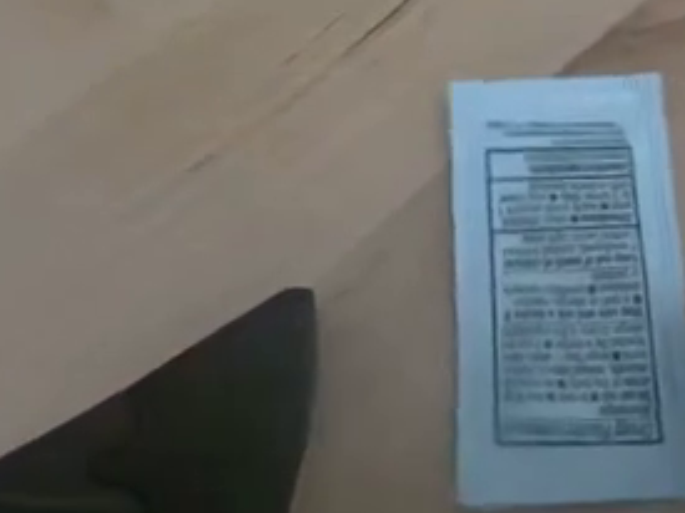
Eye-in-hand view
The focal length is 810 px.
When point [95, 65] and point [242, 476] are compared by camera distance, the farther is point [95, 65].
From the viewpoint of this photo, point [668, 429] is 0.105 m away.
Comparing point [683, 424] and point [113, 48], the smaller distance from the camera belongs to point [683, 424].
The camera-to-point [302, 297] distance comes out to 0.102 m.
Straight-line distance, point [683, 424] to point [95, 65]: 0.101 m.
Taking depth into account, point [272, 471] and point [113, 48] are 0.074 m apart.
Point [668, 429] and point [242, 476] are 0.058 m apart.
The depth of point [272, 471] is 0.088 m.
